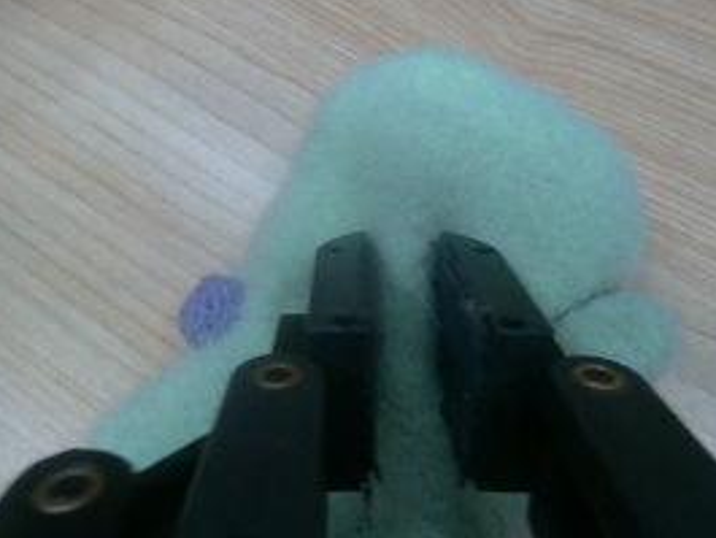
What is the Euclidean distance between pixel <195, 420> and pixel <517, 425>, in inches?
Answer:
1.8 in
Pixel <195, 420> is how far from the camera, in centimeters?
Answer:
8.6 cm
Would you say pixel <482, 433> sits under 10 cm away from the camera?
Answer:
yes
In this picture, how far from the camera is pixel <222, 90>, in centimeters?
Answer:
14.5 cm
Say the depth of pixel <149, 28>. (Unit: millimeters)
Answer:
154 mm
